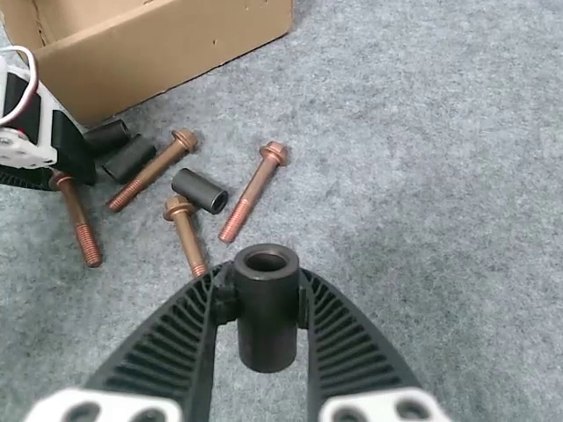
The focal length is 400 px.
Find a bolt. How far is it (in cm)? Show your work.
Location: (185, 142)
Endpoints: (113, 210), (191, 132)
Span in the image = √((191 − 113)² + (210 − 132)²) = 110 px
Actual span ≈ 7.4 cm
Distance from the camera = focal length × actual span ÷ span in the image = 400 × 7.4 ÷ 110 = 26.9 cm
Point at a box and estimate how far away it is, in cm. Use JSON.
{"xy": [108, 54], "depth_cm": 26.6}
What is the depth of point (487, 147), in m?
0.276
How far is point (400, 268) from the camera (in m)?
0.243
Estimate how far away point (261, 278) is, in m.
0.112
